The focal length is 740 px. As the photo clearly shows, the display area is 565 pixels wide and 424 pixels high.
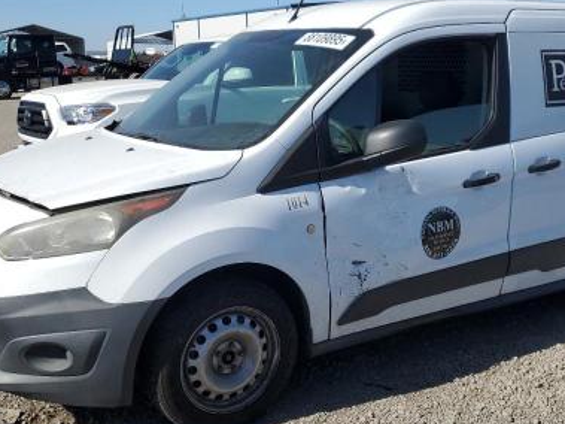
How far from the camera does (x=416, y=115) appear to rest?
3.90 metres

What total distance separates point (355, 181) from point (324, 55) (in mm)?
673

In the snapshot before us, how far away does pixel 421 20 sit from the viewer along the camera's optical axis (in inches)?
152

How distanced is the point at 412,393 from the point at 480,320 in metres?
1.22

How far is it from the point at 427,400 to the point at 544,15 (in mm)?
2347

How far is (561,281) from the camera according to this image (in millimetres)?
4524

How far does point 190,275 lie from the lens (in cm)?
315

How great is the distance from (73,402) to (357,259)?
1419 mm

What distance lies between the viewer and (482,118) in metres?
4.06

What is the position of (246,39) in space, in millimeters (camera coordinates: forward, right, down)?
(4408, -207, -1010)

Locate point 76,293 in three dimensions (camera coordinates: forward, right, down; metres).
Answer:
(3.05, -0.83, 0.33)

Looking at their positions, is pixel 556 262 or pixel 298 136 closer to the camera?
pixel 298 136

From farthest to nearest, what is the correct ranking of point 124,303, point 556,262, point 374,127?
point 556,262 → point 374,127 → point 124,303

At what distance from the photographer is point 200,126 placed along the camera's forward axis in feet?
12.6

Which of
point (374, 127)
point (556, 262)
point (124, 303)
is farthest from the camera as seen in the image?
point (556, 262)

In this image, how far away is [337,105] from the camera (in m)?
3.56

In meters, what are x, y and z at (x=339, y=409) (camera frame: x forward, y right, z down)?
(3.62, 0.28, 0.97)

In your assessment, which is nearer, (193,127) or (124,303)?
(124,303)

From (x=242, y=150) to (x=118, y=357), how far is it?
105 centimetres

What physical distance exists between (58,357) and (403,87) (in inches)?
82.9

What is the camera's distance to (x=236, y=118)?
3.74 metres

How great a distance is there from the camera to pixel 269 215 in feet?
10.9

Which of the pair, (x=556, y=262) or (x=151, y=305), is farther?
(x=556, y=262)
